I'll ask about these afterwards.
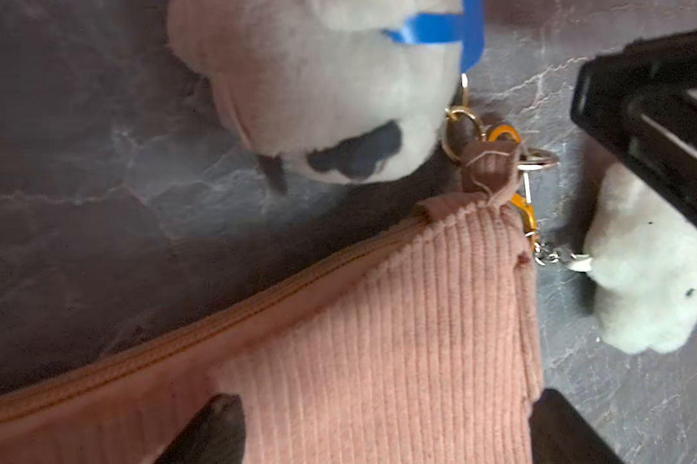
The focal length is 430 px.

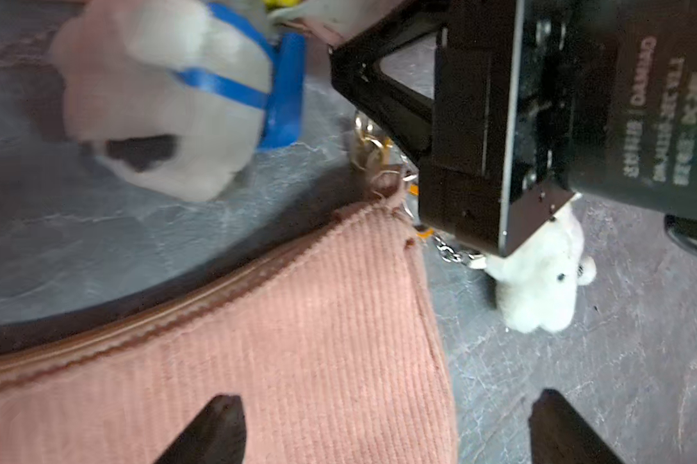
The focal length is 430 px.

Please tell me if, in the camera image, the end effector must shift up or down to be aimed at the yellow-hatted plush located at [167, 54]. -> up
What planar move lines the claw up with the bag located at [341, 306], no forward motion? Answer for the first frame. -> left 0.012 m, up 0.002 m
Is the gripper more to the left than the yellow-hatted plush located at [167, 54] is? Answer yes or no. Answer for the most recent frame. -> no
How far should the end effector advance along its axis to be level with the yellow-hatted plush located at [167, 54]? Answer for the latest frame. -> approximately 0.050 m
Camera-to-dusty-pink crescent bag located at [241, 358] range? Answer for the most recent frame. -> approximately 0.154 m
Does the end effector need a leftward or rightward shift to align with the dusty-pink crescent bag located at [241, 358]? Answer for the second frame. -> left
